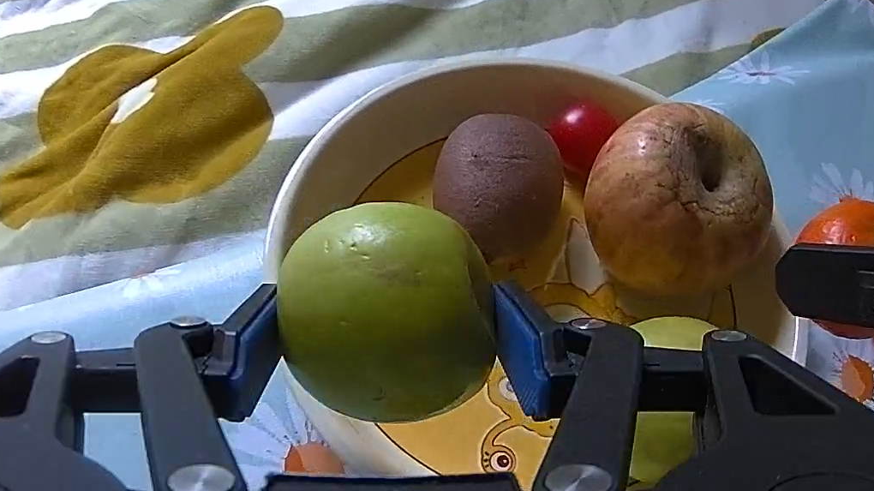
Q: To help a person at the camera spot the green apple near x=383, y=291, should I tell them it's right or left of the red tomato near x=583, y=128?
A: left
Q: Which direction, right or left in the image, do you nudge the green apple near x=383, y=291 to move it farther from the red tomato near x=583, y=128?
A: left
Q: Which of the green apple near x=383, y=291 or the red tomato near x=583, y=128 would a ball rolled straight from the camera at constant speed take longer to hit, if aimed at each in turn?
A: the red tomato
